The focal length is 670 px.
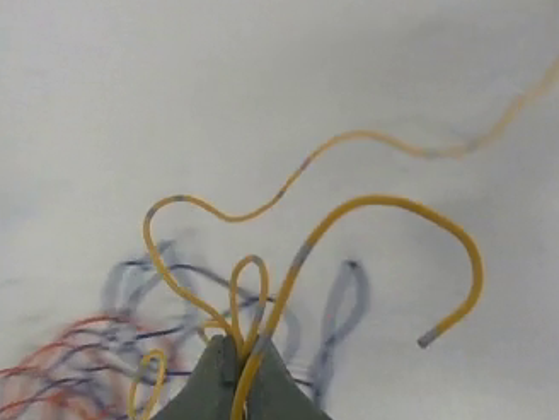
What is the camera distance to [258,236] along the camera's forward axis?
0.284m

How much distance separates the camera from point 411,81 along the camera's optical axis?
10.09 inches

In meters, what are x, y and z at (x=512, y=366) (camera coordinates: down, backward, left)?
(0.059, -0.251, -0.088)

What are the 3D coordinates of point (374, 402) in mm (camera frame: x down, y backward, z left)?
(79, -271, -39)

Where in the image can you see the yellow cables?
(389, 202)

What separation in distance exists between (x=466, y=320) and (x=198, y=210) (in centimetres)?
12.1

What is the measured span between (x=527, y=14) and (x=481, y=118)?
3.8 centimetres

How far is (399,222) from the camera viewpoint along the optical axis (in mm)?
262

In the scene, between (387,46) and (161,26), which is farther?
(161,26)

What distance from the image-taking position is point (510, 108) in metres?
0.244

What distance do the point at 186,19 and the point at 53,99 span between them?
0.079m

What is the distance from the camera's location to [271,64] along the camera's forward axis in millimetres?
276

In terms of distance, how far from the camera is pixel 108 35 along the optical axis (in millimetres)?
302

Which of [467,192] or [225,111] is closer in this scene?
[467,192]

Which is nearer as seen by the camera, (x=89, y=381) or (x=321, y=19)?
(x=321, y=19)

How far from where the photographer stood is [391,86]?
0.259 metres

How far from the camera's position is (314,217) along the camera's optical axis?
27.5cm

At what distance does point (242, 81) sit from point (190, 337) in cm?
11.6
